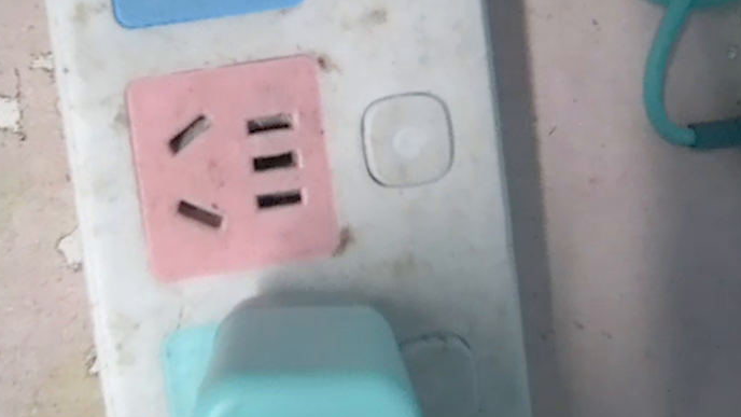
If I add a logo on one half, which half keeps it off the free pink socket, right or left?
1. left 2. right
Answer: 2.
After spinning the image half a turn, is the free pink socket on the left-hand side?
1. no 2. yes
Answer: 1.
